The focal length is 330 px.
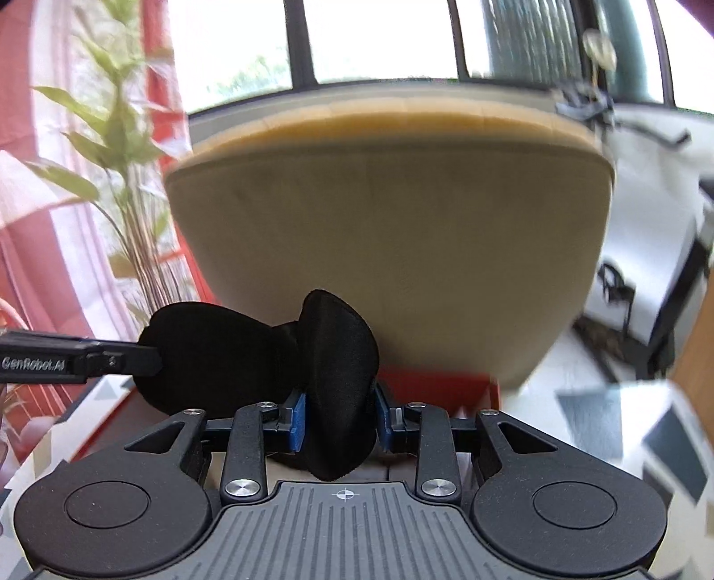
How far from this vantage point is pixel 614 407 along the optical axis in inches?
12.17

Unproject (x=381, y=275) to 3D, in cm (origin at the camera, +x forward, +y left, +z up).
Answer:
(26.4, -3.1, 2.9)

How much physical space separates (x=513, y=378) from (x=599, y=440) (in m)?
0.150

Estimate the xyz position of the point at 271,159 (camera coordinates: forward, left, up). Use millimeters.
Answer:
(205, 47, 102)

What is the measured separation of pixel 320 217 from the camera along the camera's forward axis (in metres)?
0.234

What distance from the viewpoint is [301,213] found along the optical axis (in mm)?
234

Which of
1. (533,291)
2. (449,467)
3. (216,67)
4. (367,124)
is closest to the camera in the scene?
(449,467)

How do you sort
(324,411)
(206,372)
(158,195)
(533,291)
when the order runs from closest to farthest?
(324,411) → (206,372) → (533,291) → (158,195)

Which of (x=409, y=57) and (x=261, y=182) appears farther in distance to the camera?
(x=409, y=57)

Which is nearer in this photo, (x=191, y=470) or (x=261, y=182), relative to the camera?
(x=191, y=470)

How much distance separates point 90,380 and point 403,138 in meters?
0.619

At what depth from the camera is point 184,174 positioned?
23.3cm

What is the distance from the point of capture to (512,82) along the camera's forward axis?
44.61 inches

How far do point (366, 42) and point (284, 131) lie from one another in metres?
1.511

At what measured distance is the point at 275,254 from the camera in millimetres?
273

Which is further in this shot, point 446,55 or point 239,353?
point 446,55

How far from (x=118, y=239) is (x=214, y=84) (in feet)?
4.331

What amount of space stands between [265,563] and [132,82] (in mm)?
770

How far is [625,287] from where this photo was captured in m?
0.635

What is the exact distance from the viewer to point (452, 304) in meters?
0.279

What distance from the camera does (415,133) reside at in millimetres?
177

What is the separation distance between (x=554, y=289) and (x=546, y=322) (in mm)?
55

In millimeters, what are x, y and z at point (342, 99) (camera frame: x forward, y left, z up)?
(1217, -5, 905)
